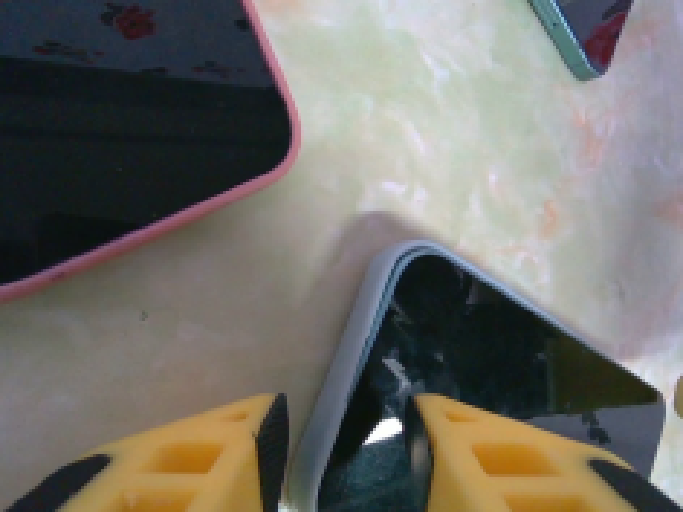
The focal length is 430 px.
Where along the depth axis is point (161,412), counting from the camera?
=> Roughly 8.4cm from the viewpoint.
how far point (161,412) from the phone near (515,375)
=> My estimate is 10.2cm.
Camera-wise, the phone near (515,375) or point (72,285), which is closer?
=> Point (72,285), I think.
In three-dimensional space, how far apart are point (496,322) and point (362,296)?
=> ~4.6cm
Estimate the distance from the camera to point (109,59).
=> Estimated at 7.4cm.
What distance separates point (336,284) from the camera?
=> It's roughly 10.8cm from the lens.
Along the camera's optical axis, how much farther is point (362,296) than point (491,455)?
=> Point (362,296) is 4.0cm farther back.
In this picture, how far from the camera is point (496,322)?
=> Its depth is about 12.7cm.
